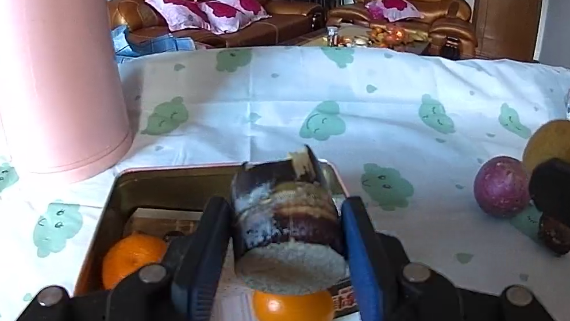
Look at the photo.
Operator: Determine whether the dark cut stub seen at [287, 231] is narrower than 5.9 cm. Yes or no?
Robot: yes
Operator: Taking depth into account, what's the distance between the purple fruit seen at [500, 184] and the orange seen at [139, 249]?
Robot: 24.7 cm
